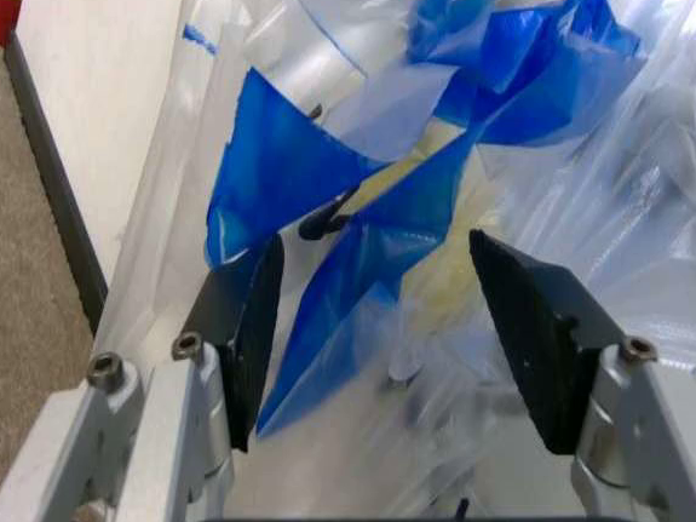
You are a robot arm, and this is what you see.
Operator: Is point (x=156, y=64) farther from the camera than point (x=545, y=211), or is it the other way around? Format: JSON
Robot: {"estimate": "point (x=156, y=64)"}
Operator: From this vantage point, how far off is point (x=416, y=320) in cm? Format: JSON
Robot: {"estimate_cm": 20.6}
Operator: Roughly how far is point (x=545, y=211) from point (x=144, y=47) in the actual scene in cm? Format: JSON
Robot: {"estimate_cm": 44.1}
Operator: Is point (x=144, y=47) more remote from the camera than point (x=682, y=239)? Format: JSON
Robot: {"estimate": true}
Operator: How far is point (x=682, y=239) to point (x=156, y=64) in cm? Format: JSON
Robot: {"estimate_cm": 45.6}
